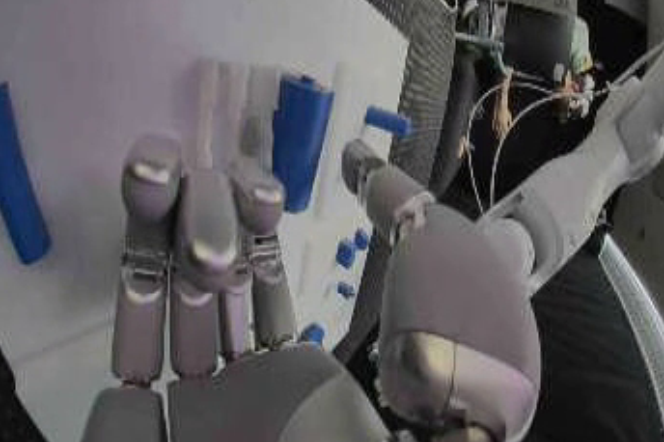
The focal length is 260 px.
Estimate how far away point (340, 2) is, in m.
0.181
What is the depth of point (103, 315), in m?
0.104
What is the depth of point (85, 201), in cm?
8.9
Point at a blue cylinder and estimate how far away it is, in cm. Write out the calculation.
Position in the image: (300, 138)
Endpoints: (274, 139), (324, 149)
Size in the image = √((324 - 274)² + (149 - 139)²) = 51 px
True size ≈ 2.8 cm
Depth = focal length · true size / size in the image = 260 · 2.8 / 51 = 14.3 cm
